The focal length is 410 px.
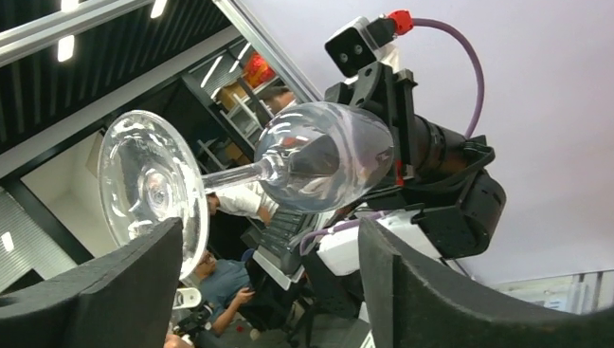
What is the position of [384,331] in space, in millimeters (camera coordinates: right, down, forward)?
(21, 42, 111)

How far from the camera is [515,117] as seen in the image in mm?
660

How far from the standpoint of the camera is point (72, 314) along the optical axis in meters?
0.069

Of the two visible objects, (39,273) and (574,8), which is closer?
(574,8)

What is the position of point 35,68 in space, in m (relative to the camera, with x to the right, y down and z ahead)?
(-1.947, -0.755, 2.805)

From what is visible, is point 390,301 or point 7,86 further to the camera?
point 7,86

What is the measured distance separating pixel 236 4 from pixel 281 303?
247.3cm

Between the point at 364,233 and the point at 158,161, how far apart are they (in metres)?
0.083

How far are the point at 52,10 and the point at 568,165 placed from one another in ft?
9.351

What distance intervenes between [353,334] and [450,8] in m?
2.413

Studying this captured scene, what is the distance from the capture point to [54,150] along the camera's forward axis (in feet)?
11.905

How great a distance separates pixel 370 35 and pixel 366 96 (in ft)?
0.247

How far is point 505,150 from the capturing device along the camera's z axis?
2.308ft

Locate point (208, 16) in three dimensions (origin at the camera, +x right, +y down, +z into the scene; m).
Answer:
(-1.062, -1.700, 4.342)

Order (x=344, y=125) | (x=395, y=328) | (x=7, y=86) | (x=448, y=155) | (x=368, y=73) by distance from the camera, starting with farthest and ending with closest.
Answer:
(x=7, y=86)
(x=448, y=155)
(x=368, y=73)
(x=344, y=125)
(x=395, y=328)

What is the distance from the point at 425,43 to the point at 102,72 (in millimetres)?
3644

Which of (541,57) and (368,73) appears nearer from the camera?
(368,73)

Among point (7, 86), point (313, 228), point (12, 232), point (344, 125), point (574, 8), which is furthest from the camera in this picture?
point (12, 232)

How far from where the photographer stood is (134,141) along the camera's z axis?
16.0 centimetres

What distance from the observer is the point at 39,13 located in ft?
7.784

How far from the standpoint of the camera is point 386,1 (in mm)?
663

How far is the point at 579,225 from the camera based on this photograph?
711mm

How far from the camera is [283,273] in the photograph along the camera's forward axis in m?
0.791
